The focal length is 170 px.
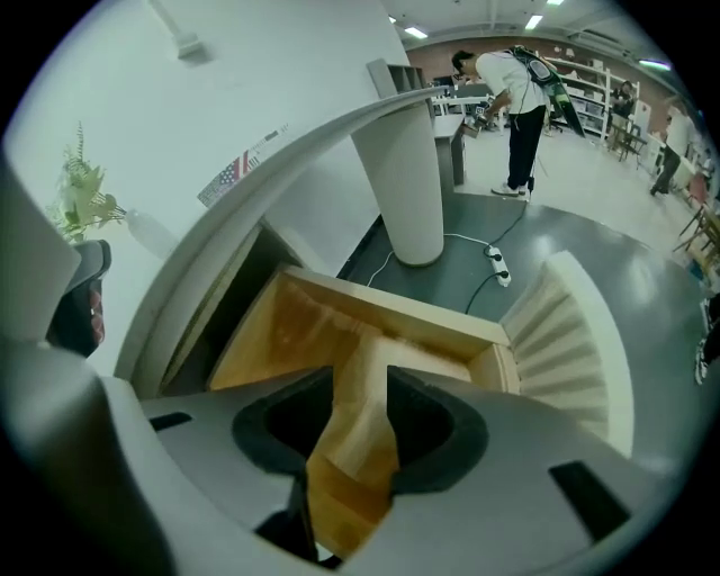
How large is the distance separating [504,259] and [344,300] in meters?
0.93

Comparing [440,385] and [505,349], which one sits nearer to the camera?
[440,385]

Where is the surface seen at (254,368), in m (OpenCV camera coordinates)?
(-0.160, 0.127, 0.223)

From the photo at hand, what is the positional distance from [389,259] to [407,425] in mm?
976

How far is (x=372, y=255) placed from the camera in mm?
1072

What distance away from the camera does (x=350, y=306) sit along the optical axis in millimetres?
206

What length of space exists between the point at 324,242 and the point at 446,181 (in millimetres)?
1083

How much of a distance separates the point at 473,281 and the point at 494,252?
20.6 centimetres

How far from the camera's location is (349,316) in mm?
268

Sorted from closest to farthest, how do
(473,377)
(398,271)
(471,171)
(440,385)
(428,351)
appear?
(440,385), (473,377), (428,351), (398,271), (471,171)

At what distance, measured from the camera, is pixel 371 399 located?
19.1 centimetres

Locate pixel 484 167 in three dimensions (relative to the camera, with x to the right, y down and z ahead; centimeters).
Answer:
(149.9, -141.9, 150.5)

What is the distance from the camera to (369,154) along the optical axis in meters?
0.49

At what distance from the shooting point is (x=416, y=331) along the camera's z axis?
0.540ft

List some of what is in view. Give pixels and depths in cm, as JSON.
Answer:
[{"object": "power strip", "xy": [497, 262], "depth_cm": 68.4}, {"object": "table pedestal", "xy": [407, 181], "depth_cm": 52.9}, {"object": "drawer", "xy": [327, 327], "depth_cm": 27.0}]

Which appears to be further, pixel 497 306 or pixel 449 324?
pixel 497 306

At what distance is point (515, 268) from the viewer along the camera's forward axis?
0.66 m

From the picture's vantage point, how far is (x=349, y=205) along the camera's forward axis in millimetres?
925
